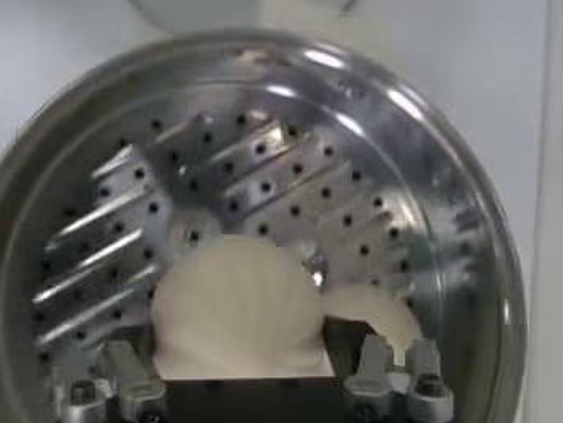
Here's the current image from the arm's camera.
Straight-line distance, pixel column 68, row 417 to pixel column 450, row 165? Measure in cm.
Answer:
approx. 23.8 centimeters
Find the real distance, not the image one, between pixel column 376, row 385 and pixel column 187, row 2. Measure in cm.
Answer:
approx. 43.6 centimeters
Does pixel column 68, row 417 appear deeper in the image than pixel column 552, row 23? (yes/no)
Answer:
no
